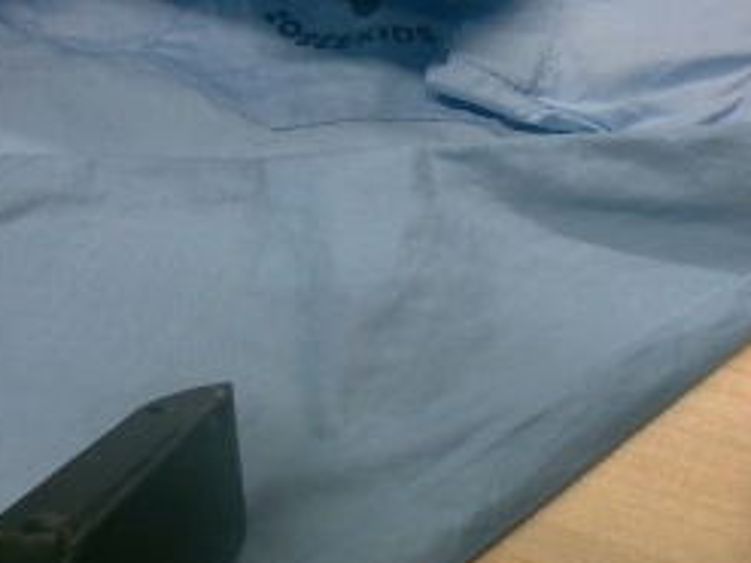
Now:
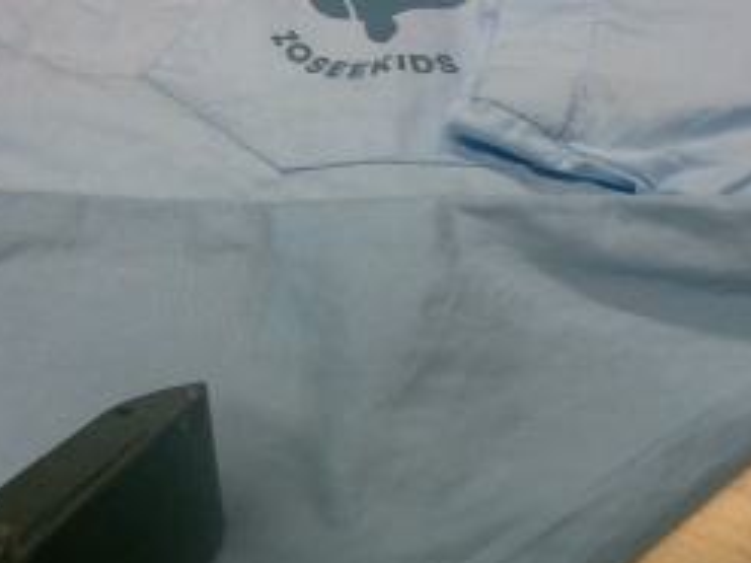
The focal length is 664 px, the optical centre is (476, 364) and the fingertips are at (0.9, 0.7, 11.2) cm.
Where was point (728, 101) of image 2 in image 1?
[684, 55]
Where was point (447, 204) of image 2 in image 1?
[424, 150]
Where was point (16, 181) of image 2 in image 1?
[32, 146]
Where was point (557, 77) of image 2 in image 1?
[526, 38]
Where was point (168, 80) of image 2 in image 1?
[170, 56]
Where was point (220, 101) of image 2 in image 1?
[217, 73]
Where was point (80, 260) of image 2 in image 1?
[91, 212]
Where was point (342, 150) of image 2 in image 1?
[328, 110]
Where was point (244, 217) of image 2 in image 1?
[240, 171]
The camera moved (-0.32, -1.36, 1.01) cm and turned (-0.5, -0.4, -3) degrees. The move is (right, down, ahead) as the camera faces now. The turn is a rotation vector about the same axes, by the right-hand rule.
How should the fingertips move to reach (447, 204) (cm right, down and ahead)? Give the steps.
Match in image 1: (424, 150)
Lens distortion: small
Without the rotation = (424, 150) rotated by (0.5, 0.4, 3) degrees = (440, 141)
Parallax in y = 141 - 204 = -63 px
Pixels from centre = 141 - 364 = -223 px
Depth = (focal length * move down - pixels from centre * move ahead) / parallax = (664 * (-1.36) - (-223) * 1.01) / (-63) = (-903.04 - (-225.23)) / (-63) = -677.81 / (-63) = 10.8 cm
Right of the camera = (x - centre x) * depth / focal length = (447 - 476) * 10.8 / 664 = -0.5 cm
Down from the camera = (y - centre y) * depth / focal length = (204 - 364) * 10.8 / 664 = -2.6 cm
Offset = (right, down, depth) - fingertips = (-0.5, -2.6, 10.8) - (0.9, 0.7, 11.2) = (-1.4, -3.3, -0.4) cm
Between the fingers? no
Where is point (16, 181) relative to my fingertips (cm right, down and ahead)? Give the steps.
Match in image 1: (32, 146)
Lens distortion: small
Without the rotation = (32, 146) rotated by (0.5, 0.4, 3) degrees = (49, 118)
Parallax in y = 118 - 181 = -63 px
Pixels from centre = 118 - 364 = -246 px
Depth = (focal length * move down - pixels from centre * move ahead) / parallax = (664 * (-1.36) - (-246) * 1.01) / (-63) = (-903.04 - (-248.46)) / (-63) = -654.58 / (-63) = 10.4 cm
Right of the camera = (x - centre x) * depth / focal length = (16 - 476) * 10.4 / 664 = -7.2 cm
Down from the camera = (y - centre y) * depth / focal length = (181 - 364) * 10.4 / 664 = -2.9 cm
Offset = (right, down, depth) - fingertips = (-7.2, -2.9, 10.4) - (0.9, 0.7, 11.2) = (-8.1, -3.6, -0.8) cm
Between the fingers? no
